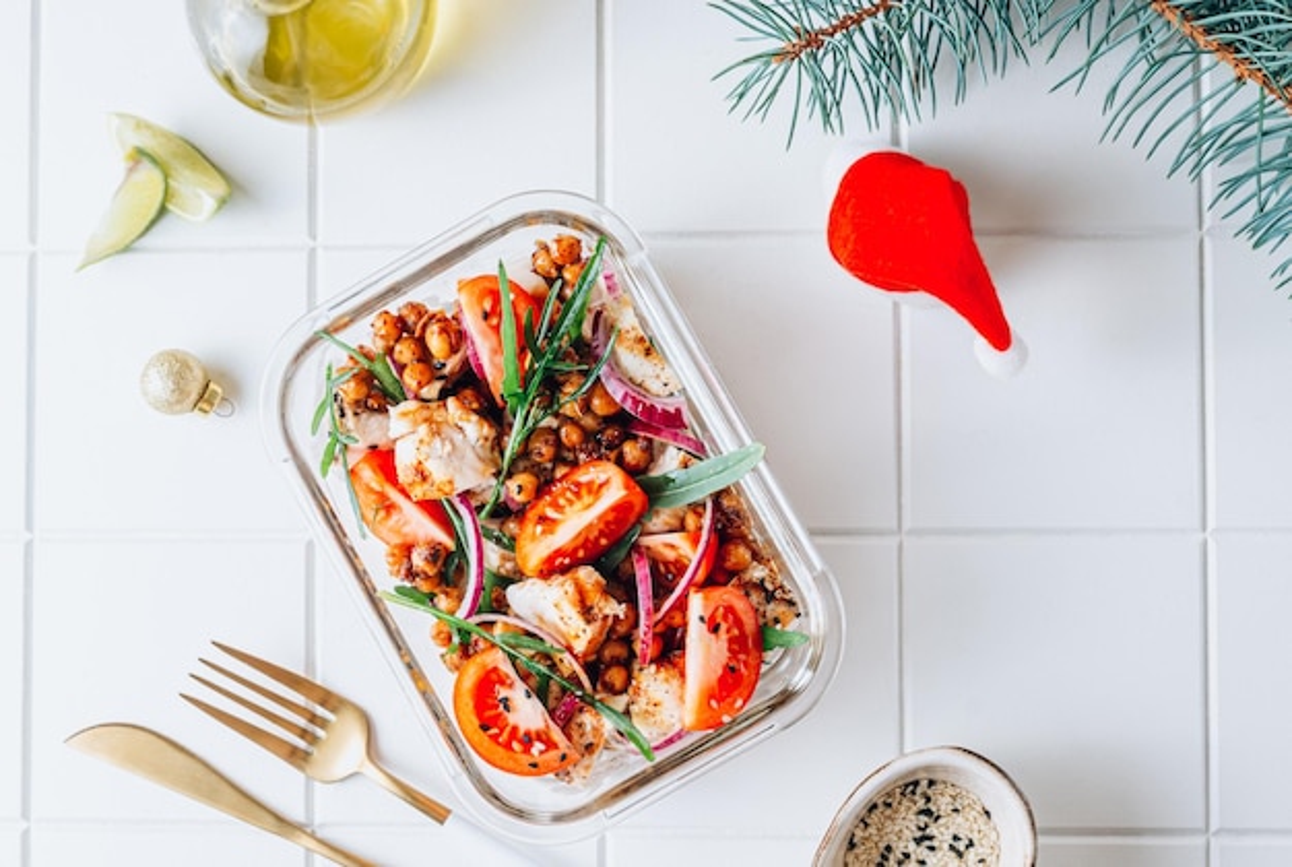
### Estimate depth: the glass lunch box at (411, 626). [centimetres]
Roughly 66.9 cm

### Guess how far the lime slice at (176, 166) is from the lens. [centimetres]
Roughly 69.6 cm

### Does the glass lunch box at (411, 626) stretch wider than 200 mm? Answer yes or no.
No

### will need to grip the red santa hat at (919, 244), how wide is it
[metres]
Roughly 0.041 m

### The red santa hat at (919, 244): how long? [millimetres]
Roughly 85 mm

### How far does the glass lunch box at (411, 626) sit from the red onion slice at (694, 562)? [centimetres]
Roughly 10.1 cm

